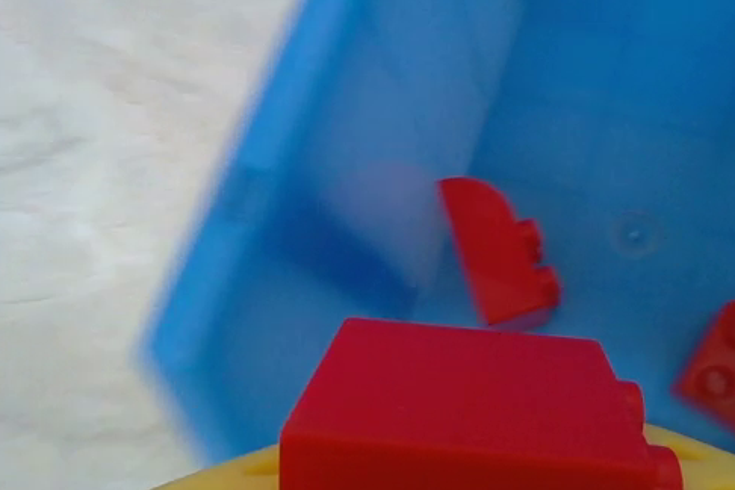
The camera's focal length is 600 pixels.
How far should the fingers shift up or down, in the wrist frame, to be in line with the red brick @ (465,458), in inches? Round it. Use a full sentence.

Looking through the wrist camera, the vertical separation between the gripper's forward line and the red brick @ (465,458) is 1 inch up.

